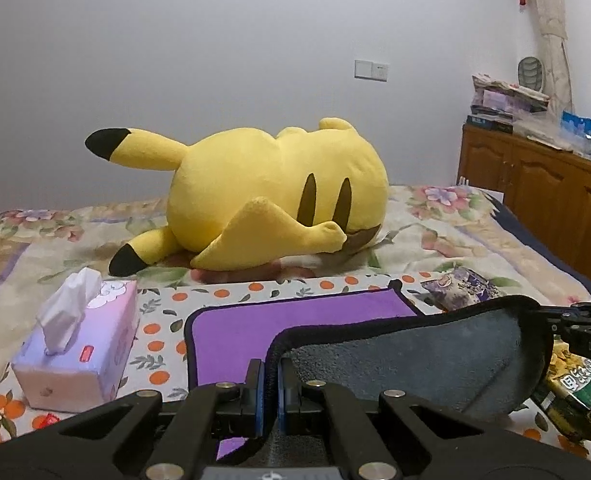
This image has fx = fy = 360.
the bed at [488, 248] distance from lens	73.9 cm
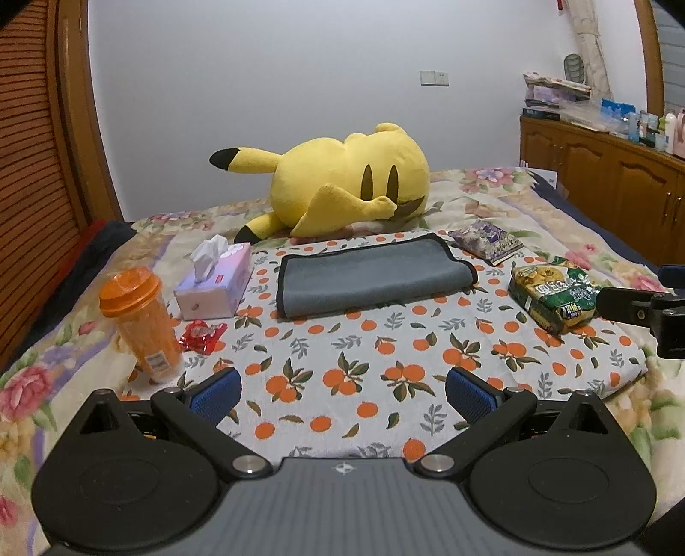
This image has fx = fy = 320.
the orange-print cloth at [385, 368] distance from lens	35.4 cm
